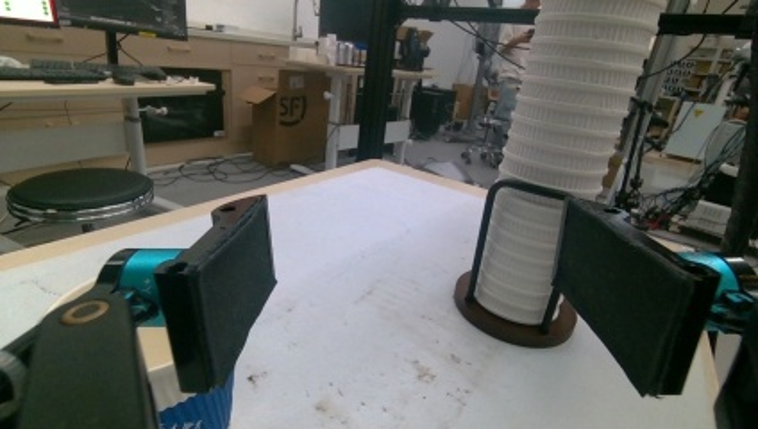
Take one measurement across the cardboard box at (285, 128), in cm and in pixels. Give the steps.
Real span ≈ 60.3 cm
Edge pixels: (285, 70), (285, 163)
Span in pixels = 163 - 70 = 93 px
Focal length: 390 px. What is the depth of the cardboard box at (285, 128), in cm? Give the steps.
Depth = focal length · real span / span in pixels = 390 · 60.3 / 93 = 252.9 cm
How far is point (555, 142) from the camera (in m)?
0.27
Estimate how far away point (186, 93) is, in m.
1.47
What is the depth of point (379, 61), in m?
1.43
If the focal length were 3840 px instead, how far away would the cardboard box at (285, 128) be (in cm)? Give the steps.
Depth = focal length · real span / span in pixels = 3840 · 60.3 / 93 = 2489.8 cm
